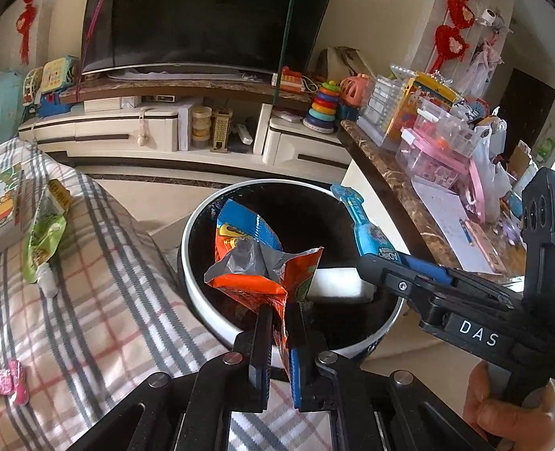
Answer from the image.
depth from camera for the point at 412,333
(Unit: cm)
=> 61.2 cm
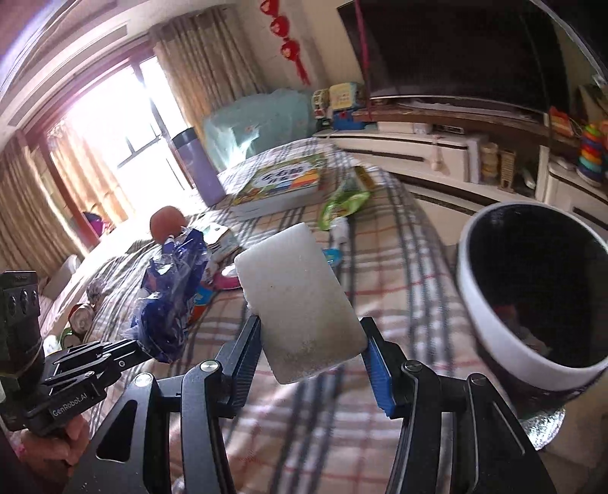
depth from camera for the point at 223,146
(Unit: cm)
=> 180.7 cm
